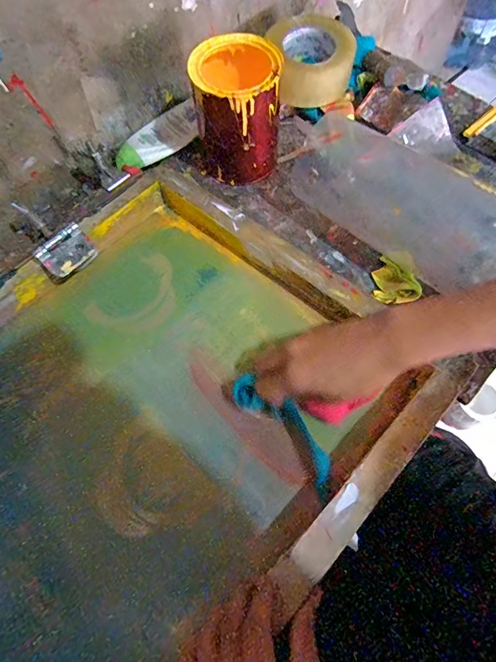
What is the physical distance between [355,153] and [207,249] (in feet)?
0.712

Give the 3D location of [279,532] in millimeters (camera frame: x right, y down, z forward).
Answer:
(28, 181, 350)

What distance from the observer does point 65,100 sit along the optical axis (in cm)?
48.7

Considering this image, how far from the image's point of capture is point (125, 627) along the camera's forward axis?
31.6cm

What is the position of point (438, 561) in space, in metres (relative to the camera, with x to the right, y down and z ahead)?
(0.217, 0.261, 0.442)

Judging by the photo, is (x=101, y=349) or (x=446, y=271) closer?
(x=101, y=349)

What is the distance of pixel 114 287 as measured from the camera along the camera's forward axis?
476mm

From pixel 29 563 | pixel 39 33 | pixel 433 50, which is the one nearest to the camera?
pixel 29 563

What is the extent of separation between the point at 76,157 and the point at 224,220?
24.9 cm

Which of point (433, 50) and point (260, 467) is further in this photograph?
point (433, 50)

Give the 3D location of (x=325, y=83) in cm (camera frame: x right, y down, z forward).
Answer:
(11.1, -35.4, 55.8)

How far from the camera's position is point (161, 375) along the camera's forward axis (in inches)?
16.82

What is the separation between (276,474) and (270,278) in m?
0.220

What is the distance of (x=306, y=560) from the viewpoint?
0.298 meters

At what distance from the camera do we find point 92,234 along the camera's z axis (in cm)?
48.9

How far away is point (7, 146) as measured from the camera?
0.476 metres

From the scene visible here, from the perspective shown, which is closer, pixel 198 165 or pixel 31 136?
pixel 31 136

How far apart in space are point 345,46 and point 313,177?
0.634 ft

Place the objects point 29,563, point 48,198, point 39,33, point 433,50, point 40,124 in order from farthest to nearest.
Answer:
point 433,50 → point 48,198 → point 40,124 → point 39,33 → point 29,563

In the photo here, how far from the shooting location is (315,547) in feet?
0.990

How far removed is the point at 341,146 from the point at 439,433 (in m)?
0.386

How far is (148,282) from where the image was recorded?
477 millimetres

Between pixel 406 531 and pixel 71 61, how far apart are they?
683 millimetres
